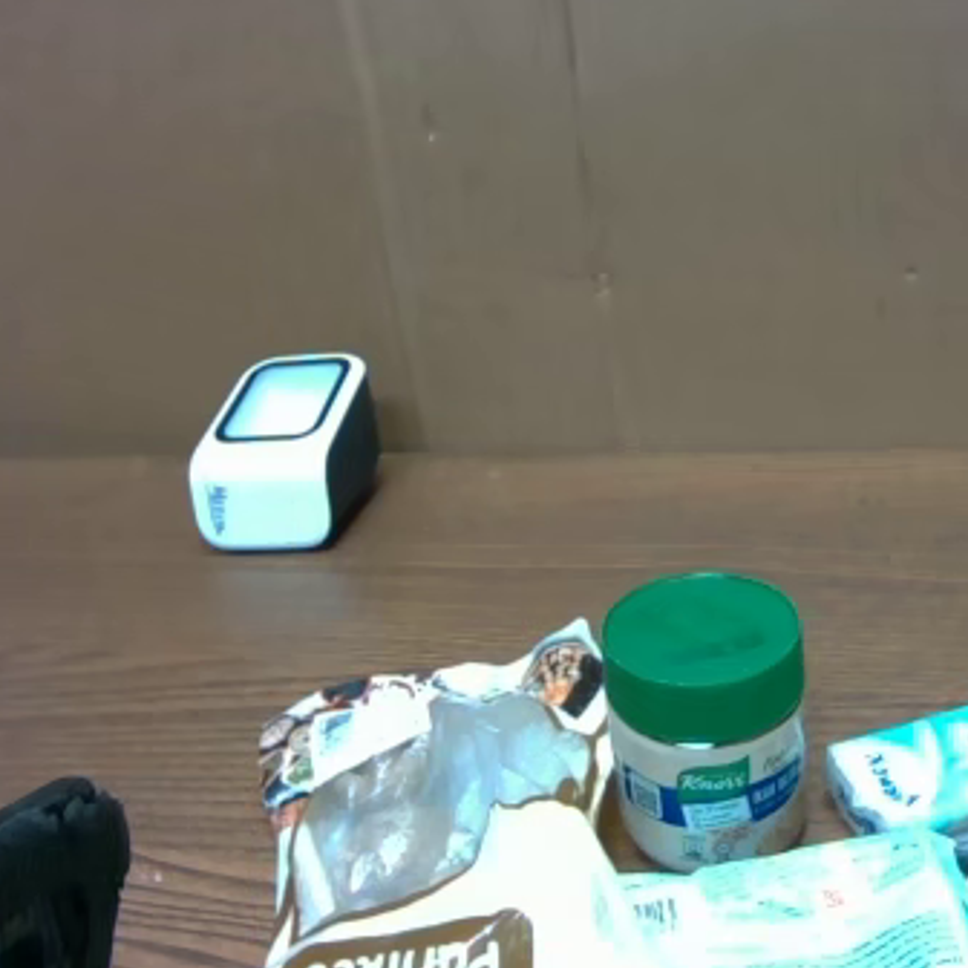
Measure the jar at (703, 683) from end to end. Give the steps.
Actual span ≈ 9.3 cm
Edges: (700, 574), (709, 862)
Span in the image = √((709 − 700)² + (862 − 574)²) = 288 px
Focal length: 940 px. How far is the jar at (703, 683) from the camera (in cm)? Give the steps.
Depth = focal length × actual span / span in the image = 940 × 9.3 / 288 = 30.4 cm
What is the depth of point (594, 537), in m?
0.55
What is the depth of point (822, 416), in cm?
62.0
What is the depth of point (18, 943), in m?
0.07
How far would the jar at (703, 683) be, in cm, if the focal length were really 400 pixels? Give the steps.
Depth = focal length × actual span / span in the image = 400 × 9.3 / 288 = 12.9 cm
